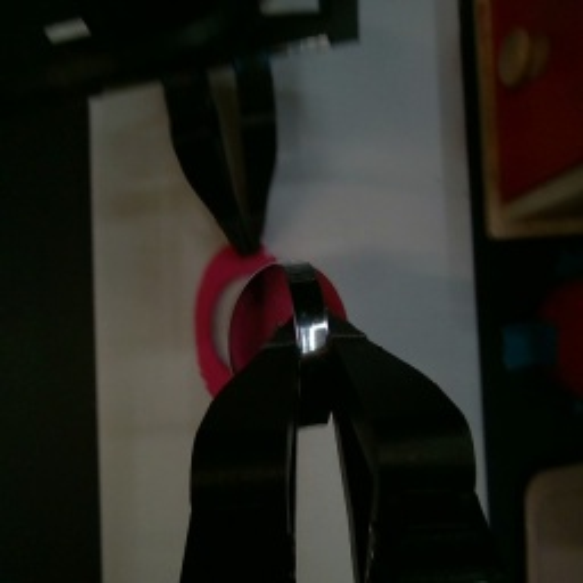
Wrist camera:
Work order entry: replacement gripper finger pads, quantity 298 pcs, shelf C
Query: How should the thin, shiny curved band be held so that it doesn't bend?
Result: Grip it gently, without squeezing hard.
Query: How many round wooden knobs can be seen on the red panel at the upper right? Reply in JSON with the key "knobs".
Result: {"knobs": 1}
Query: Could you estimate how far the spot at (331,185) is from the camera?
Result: approx. 25.7 centimeters
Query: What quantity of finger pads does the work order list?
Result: 298 pcs
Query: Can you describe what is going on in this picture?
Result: In a dim scene, black gripper fingers hold a shiny curved band in front of a pinkish-red ring, which another black gripper is touching above a pale surface.
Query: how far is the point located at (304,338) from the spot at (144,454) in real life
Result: approx. 18.9 centimeters
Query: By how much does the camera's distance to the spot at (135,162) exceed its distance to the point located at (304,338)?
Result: approx. 14.0 centimeters
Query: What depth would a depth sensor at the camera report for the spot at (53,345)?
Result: approx. 24.7 centimeters
